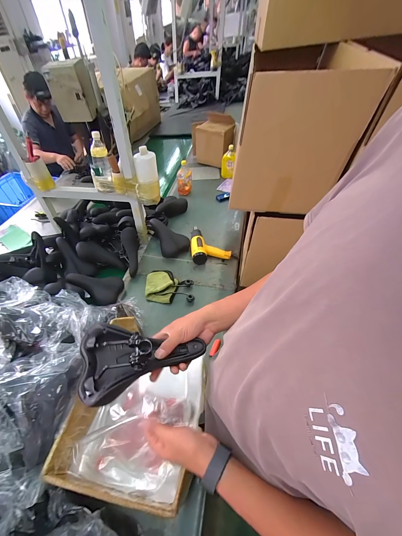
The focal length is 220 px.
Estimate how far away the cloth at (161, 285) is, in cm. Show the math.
Opposite edges: (145, 287), (178, 287)
True size ~ 15.4 cm
Apparent size = 178 - 145 = 33 px
Depth = focal length * true size / apparent size = 220 * 15.4 / 33 = 102.7 cm
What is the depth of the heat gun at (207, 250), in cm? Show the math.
Opposite edges: (191, 232), (230, 258)
True size ~ 24.5 cm
Apparent size = sqrt((230 - 191)**2 + (258 - 232)**2) = 47 px
Depth = focal length * true size / apparent size = 220 * 24.5 / 47 = 114.7 cm
